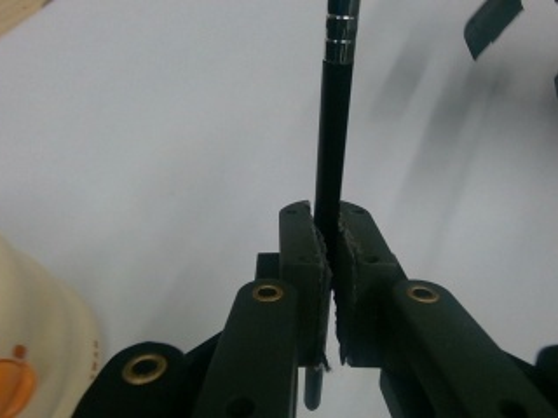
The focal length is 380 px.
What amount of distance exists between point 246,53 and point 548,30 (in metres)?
0.302

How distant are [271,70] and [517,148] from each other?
0.670 ft

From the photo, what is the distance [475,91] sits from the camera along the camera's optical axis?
316 millimetres

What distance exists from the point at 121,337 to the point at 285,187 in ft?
0.435

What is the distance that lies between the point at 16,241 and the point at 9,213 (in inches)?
0.83

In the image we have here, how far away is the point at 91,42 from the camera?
1.033ft

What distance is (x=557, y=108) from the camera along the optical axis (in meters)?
0.313

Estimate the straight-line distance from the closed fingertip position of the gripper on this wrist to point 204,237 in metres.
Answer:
0.135

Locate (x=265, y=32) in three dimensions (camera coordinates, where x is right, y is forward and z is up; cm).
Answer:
(-1.1, 33.6, 15.8)

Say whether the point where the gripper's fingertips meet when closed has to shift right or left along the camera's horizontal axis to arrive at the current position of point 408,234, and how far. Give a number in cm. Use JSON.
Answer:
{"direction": "right", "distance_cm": 7.3}

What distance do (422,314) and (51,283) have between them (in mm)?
157

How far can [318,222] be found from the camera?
0.098 m

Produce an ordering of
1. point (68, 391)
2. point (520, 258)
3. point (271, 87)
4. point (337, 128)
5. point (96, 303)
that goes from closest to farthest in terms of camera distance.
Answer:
point (337, 128), point (68, 391), point (96, 303), point (520, 258), point (271, 87)

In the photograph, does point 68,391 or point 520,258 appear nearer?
point 68,391

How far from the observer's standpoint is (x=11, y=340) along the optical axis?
0.376 ft

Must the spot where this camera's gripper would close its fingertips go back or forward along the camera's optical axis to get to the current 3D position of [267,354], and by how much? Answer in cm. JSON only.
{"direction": "back", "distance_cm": 5.6}

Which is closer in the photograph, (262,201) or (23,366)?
(23,366)

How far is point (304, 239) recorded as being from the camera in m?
0.089

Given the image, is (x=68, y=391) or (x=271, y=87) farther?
(x=271, y=87)

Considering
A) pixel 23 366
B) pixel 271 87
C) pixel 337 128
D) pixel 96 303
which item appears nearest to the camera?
pixel 337 128

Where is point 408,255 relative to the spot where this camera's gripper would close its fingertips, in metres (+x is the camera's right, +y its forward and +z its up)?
(0.070, 0.124, -0.022)

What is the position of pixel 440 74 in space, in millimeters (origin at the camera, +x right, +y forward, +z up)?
(140, 324, 117)

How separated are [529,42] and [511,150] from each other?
0.146 metres

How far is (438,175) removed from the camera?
0.886 feet

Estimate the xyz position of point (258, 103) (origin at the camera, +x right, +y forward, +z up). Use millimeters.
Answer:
(-15, 293, 82)

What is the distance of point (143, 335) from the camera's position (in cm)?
20.5

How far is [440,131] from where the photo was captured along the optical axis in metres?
0.291
